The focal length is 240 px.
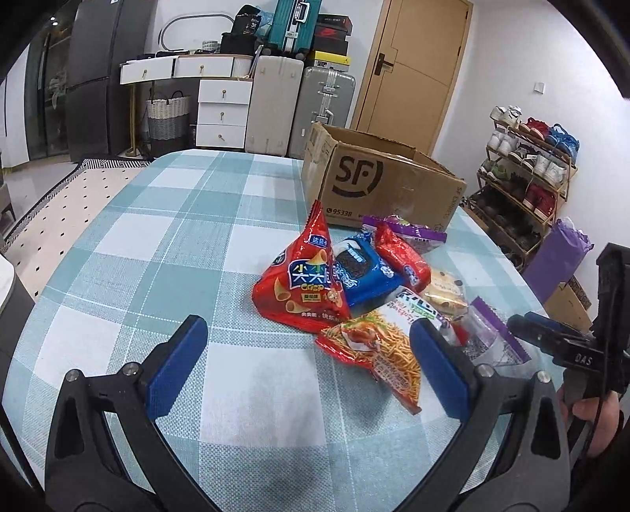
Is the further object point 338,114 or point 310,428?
point 338,114

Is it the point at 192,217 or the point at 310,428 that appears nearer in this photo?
the point at 310,428

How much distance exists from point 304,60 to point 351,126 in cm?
103.8

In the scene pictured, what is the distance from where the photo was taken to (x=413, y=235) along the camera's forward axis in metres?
0.267

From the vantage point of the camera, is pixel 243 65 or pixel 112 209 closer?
pixel 112 209

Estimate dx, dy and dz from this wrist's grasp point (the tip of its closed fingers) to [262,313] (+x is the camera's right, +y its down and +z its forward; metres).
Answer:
(-0.044, 0.027, 0.089)

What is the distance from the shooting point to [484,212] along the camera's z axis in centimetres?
168.7

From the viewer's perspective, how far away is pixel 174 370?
0.242 ft

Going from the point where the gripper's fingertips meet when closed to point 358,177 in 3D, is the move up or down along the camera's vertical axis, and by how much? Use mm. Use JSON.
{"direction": "up", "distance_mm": 133}

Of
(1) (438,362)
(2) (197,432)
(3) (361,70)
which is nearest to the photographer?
(1) (438,362)

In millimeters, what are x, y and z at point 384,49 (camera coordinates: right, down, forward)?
(814, -2148, 1864)

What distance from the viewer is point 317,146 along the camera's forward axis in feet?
1.283

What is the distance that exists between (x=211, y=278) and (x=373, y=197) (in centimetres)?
24.9

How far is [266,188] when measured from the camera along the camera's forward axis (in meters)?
0.443

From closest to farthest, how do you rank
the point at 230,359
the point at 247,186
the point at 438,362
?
the point at 438,362 → the point at 230,359 → the point at 247,186

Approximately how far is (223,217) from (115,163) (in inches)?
87.48

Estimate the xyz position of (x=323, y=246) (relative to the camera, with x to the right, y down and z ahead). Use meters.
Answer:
(0.011, -0.001, 0.207)

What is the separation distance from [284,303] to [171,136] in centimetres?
219.9

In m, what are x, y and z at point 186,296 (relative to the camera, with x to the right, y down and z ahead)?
(-0.126, 0.050, 0.222)

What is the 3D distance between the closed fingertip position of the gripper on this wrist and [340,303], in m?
0.085

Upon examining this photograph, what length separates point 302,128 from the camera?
1.886m

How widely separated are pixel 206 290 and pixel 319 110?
6.399ft

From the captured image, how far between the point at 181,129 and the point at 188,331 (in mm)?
2280

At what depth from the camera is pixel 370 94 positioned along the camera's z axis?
221.9 centimetres

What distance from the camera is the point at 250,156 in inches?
22.39

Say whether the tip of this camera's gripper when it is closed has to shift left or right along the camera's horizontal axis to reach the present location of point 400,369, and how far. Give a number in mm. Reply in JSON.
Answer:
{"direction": "right", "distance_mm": 65}

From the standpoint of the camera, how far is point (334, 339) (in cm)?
18.8
